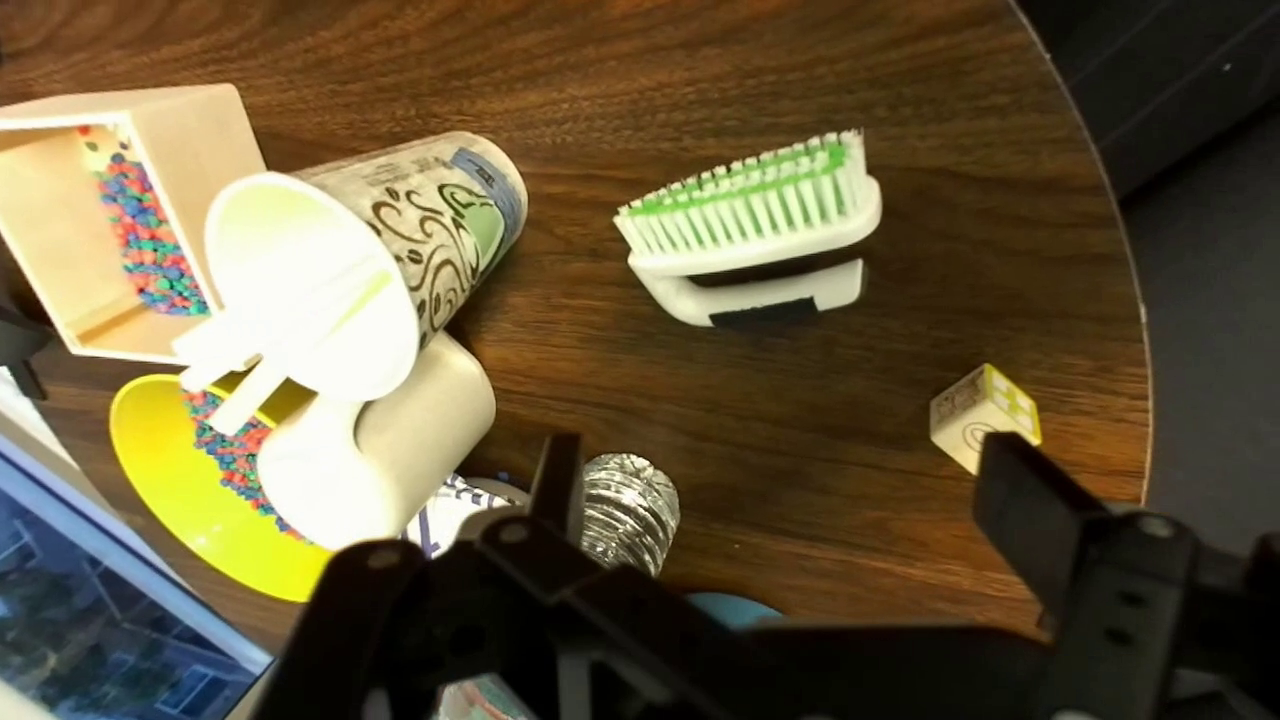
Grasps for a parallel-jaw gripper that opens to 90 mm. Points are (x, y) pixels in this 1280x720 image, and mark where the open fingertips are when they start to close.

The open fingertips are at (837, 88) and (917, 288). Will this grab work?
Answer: No

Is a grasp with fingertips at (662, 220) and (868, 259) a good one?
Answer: No

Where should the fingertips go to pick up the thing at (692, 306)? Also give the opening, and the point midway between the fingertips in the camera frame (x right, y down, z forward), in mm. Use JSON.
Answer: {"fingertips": [[725, 138], [794, 329]], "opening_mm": 88, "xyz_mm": [49, -53, 307]}

